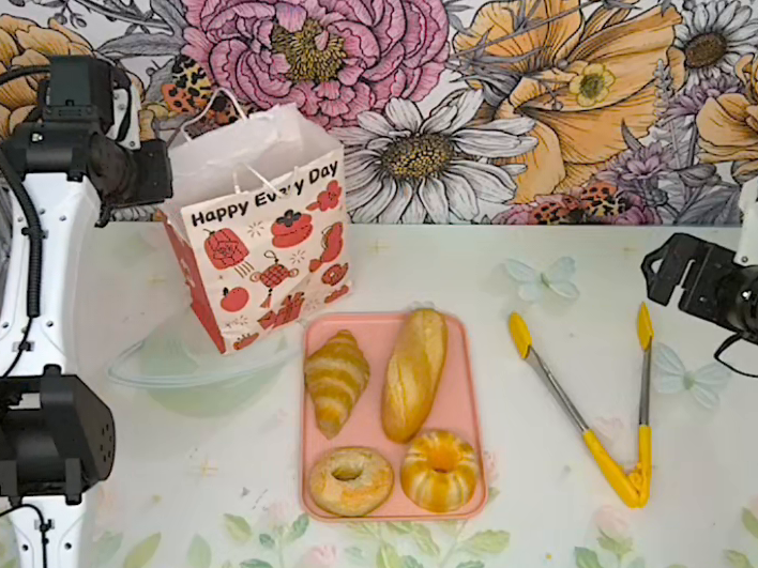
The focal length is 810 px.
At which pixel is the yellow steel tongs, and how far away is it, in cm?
(636, 485), 94.5 cm
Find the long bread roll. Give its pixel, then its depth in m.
(419, 351), 1.043 m
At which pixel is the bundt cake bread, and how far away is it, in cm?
(440, 470), 94.4 cm
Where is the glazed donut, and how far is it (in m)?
(344, 481), 0.933 m
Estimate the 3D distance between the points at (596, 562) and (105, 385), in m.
0.645
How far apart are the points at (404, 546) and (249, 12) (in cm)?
66.4
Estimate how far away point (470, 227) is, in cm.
127.3
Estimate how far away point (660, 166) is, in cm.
119.6
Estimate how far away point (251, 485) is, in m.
0.966
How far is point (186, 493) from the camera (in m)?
0.965
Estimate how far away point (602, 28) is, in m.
1.021
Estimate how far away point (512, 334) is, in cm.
110.6
